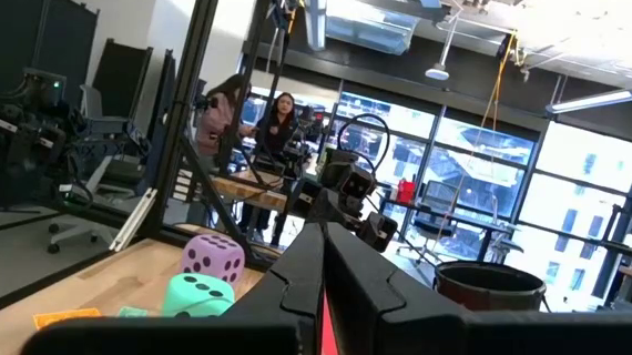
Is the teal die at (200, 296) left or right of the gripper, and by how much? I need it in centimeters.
About 12.1 cm to the left.
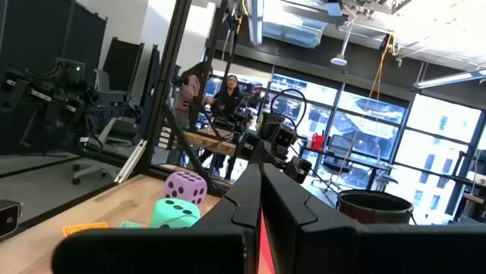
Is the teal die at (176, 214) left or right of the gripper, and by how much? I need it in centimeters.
About 12.1 cm to the left.
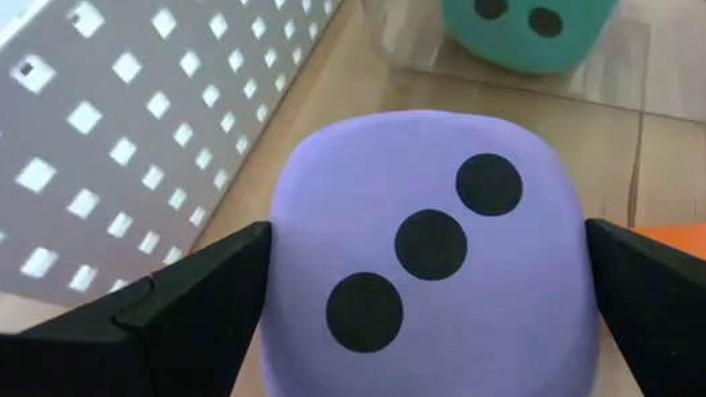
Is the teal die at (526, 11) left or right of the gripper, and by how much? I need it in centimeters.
About 5.1 cm to the right.
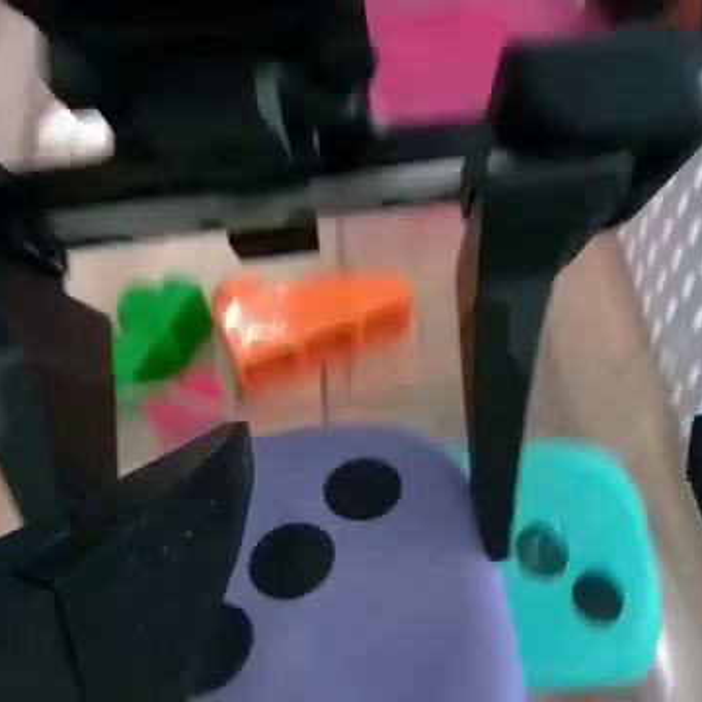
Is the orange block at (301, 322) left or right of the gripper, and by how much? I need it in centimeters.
About 7.3 cm to the left.
